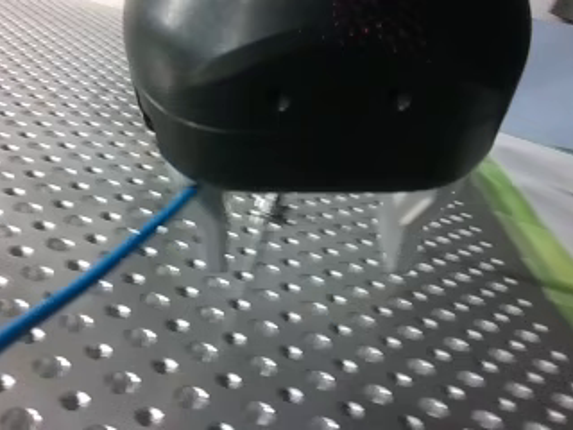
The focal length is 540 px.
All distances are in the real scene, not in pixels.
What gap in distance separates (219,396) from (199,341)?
0.024 m

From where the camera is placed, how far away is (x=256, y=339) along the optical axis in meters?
0.186

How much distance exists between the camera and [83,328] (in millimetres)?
165

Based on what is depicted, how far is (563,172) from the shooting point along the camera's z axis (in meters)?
0.597

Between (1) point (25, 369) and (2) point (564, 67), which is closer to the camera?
(1) point (25, 369)

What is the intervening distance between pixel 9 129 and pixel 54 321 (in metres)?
0.151

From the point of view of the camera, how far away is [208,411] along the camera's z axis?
152mm

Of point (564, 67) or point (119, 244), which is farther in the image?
point (564, 67)

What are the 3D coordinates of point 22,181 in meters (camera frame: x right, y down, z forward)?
(-0.114, -0.014, 0.232)

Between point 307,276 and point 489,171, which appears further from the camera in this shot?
point 489,171

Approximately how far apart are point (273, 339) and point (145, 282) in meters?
0.051

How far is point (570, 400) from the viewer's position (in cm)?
21.1

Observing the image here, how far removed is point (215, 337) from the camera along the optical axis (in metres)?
0.180

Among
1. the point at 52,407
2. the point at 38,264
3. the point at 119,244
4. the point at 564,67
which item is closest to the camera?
the point at 52,407

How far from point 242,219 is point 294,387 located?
10.9 cm

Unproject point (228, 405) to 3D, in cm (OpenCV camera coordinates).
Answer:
(-1.7, 5.5, 15.6)

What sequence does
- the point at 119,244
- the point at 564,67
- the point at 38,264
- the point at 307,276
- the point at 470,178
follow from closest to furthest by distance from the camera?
the point at 38,264 < the point at 119,244 < the point at 307,276 < the point at 470,178 < the point at 564,67

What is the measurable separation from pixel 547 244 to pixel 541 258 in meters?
0.030

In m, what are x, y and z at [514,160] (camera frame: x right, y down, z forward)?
(0.228, -0.054, 0.557)

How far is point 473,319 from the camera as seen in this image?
243 millimetres

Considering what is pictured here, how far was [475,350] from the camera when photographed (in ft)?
0.728

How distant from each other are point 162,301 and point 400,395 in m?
0.088

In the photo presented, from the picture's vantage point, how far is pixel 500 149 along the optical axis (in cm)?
57.7
